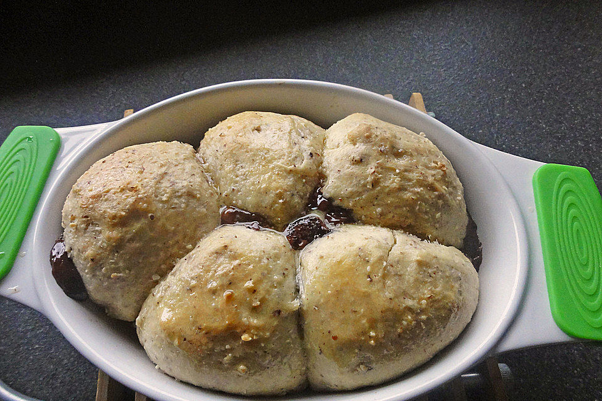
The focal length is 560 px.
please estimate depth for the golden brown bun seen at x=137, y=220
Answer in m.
0.275 meters
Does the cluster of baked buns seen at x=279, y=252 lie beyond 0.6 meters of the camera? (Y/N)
N
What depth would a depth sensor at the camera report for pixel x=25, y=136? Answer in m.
0.322 meters
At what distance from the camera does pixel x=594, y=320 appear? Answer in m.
0.276 meters
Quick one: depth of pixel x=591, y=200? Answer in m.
0.306 meters
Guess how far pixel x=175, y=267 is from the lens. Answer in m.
0.279 meters
